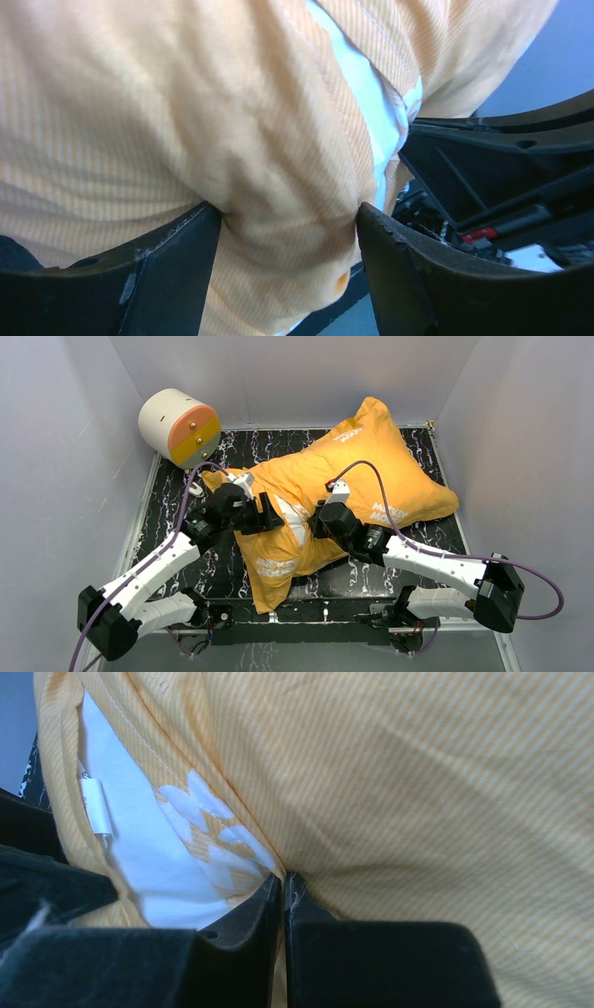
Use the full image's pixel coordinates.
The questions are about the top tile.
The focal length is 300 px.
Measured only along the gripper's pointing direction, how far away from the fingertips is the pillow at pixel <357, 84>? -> 0.027 metres from the fingertips.
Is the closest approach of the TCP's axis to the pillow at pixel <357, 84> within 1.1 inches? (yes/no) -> No.
